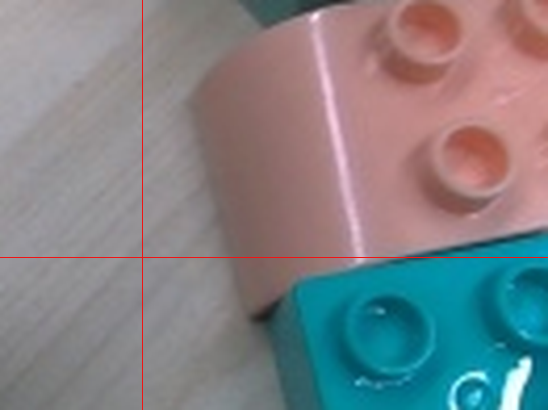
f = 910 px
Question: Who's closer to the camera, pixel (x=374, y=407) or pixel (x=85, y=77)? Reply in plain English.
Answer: Going with pixel (x=374, y=407).

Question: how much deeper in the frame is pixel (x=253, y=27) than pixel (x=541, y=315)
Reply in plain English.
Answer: I'd say 2.9 cm.

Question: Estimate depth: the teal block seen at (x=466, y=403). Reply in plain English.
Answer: The depth is 9.8 cm.

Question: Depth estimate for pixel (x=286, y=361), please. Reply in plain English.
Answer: 11.1 cm from the camera.

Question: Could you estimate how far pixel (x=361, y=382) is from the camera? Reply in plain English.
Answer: The camera is 9.7 cm from pixel (x=361, y=382).

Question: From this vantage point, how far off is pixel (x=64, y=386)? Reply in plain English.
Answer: It's roughly 11.2 cm from the lens.

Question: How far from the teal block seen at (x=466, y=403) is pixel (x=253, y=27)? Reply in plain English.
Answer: 6.2 cm

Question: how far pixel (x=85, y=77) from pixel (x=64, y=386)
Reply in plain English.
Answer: Somewhere around 4.3 cm.

